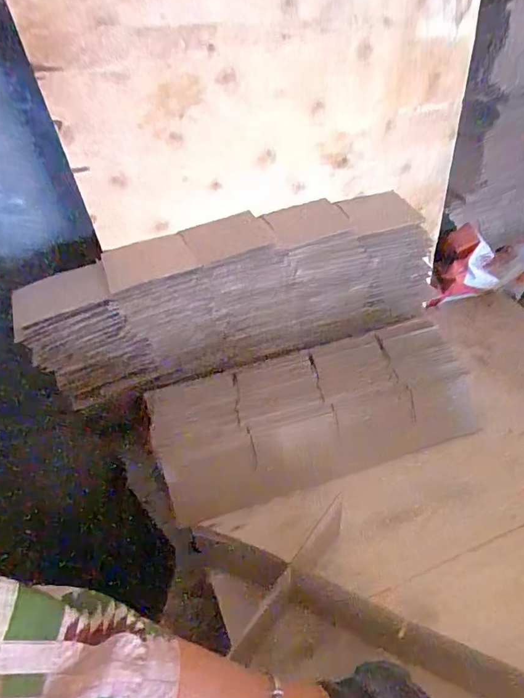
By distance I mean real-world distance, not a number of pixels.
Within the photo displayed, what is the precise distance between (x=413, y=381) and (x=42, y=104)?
0.61 meters

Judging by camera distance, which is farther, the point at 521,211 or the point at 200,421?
the point at 521,211

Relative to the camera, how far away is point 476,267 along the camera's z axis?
97.0cm

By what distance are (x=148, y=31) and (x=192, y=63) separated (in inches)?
2.18

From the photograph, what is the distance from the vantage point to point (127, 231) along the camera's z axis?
27.58 inches

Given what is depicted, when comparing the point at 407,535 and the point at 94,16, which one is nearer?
the point at 94,16

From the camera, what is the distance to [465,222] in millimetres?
949

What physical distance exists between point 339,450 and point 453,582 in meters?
0.24

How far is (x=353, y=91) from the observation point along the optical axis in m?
0.68

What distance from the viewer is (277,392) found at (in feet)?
2.42

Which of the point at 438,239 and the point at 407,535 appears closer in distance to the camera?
the point at 407,535

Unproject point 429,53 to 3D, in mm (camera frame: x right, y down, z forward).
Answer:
(236, -407, 685)

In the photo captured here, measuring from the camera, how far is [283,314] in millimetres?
788

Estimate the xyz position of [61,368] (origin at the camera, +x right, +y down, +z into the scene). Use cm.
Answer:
(-27.8, 3.2, 68.4)

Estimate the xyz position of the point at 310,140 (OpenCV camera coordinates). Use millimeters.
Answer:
(72, -291, 697)

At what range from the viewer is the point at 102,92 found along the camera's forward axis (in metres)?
0.53

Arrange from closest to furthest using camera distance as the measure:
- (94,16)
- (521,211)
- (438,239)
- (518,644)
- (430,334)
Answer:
1. (94,16)
2. (518,644)
3. (430,334)
4. (438,239)
5. (521,211)

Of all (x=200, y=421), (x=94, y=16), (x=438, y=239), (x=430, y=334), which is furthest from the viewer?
(x=438, y=239)

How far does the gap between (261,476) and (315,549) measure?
5.29 inches

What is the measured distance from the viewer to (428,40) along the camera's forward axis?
664mm

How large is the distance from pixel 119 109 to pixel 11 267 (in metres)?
0.32

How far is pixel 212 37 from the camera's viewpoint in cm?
49.6

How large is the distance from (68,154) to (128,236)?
0.411 ft
